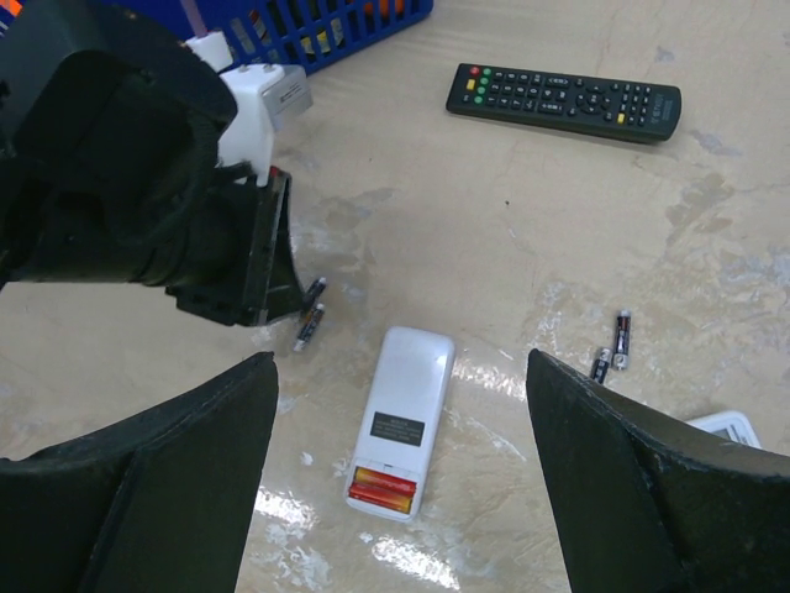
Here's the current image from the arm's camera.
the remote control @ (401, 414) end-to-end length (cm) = 13
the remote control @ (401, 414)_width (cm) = 5
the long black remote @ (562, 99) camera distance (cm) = 40
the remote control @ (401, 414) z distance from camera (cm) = 35
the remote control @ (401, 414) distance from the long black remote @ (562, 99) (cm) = 28
